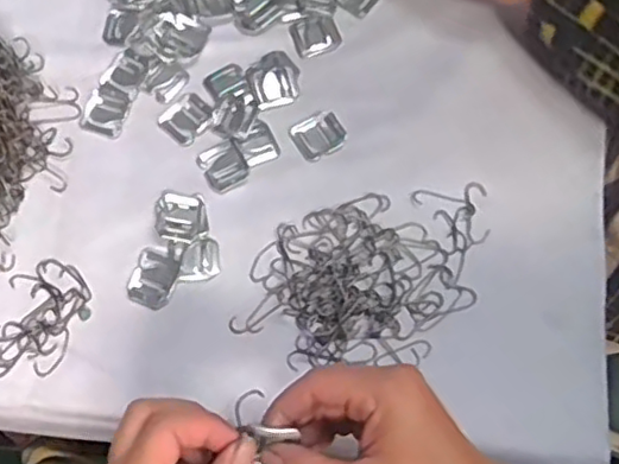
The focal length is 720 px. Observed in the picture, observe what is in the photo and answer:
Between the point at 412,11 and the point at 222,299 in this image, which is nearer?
the point at 222,299

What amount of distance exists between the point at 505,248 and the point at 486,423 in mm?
123

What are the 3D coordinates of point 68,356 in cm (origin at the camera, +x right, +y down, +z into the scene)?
(-15.8, 8.1, 45.2)

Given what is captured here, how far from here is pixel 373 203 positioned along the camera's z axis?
52.0 cm

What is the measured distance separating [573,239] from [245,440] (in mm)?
304

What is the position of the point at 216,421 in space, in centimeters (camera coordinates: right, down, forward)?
(-4.4, 9.0, 33.0)

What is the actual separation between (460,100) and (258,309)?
22.5 cm

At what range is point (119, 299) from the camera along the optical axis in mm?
470

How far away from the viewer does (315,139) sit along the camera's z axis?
533 millimetres

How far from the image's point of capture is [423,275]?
1.650ft

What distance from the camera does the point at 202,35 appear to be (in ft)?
1.810

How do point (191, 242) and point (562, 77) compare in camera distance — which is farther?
point (562, 77)

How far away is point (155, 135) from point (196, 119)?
0.033m

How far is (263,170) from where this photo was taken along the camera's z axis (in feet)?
1.702

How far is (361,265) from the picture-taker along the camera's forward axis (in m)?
0.500

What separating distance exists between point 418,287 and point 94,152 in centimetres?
24.8

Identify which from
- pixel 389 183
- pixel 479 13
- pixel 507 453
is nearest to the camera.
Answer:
pixel 507 453

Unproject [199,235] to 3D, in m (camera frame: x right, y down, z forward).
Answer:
(-0.077, 0.003, 0.492)

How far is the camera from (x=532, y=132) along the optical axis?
55.3 cm

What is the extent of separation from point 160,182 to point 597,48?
30.7 cm

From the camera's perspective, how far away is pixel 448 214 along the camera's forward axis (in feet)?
1.709

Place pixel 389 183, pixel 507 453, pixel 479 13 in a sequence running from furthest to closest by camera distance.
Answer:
pixel 479 13 → pixel 389 183 → pixel 507 453
